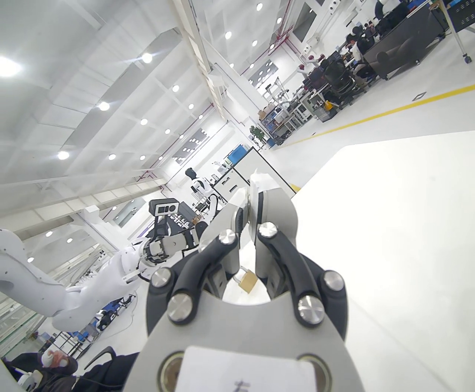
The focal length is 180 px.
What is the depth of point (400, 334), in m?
0.16
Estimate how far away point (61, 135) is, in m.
3.06
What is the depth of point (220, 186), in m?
2.48
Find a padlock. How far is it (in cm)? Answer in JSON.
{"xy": [248, 282], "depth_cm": 42.5}
